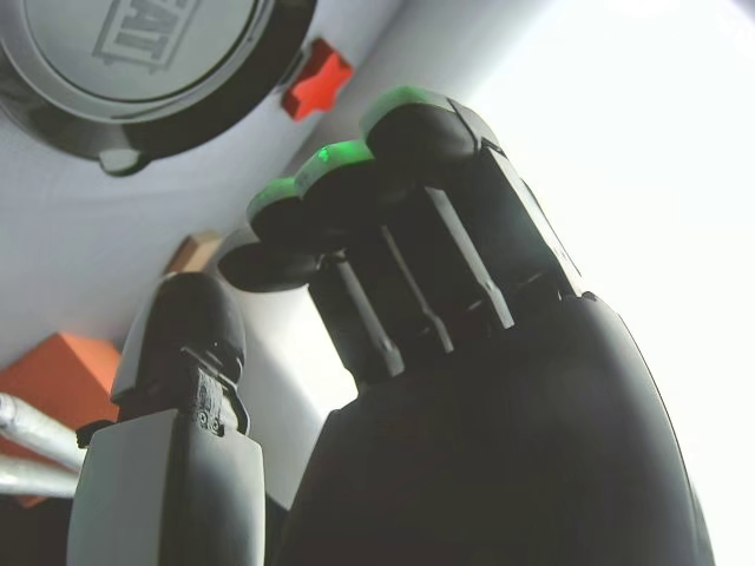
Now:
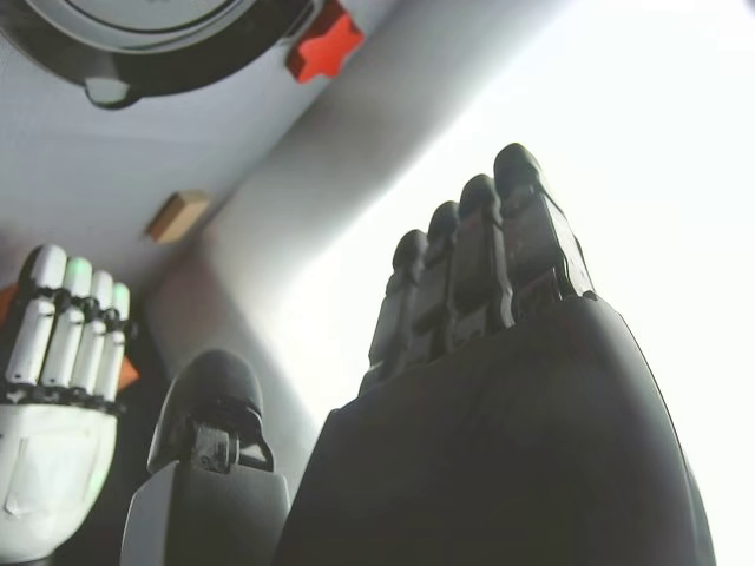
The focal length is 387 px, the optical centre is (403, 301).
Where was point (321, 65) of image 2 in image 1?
[315, 102]
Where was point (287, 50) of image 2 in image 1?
[281, 94]
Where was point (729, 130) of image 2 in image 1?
[723, 121]
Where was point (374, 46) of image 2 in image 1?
[364, 75]
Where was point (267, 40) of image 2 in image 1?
[262, 91]
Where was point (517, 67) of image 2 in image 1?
[505, 81]
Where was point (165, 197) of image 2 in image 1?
[179, 242]
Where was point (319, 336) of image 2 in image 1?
[337, 356]
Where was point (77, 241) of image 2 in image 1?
[100, 293]
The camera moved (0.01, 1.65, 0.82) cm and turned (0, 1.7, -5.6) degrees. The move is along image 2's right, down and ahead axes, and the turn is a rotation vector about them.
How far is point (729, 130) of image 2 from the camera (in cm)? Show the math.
In image 1: (723, 121)
Lens distortion: small
With the camera's turn undone = (723, 121) rotated by (0, -1.7, 5.6) degrees = (720, 156)
Shift in y = 156 - 130 = 26 px
Pixels from centre = 156 - 301 = -145 px
Depth = (focal length * move down - pixels from centre * move ahead) / shift = (387 * 1.65 - (-145) * 0.82) / 26 = (638.55 - (-118.9)) / 26 = 757.45 / 26 = 29.1 cm
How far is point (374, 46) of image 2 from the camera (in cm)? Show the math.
In image 1: (364, 75)
Lens distortion: small
With the camera's turn undone = (364, 75) rotated by (0, -1.7, 5.6) degrees = (375, 71)
Shift in y = 71 - 46 = 25 px
Pixels from centre = 71 - 301 = -230 px
Depth = (focal length * move down - pixels from centre * move ahead) / shift = (387 * 1.65 - (-230) * 0.82) / 25 = (638.55 - (-188.6)) / 25 = 827.15 / 25 = 33.1 cm
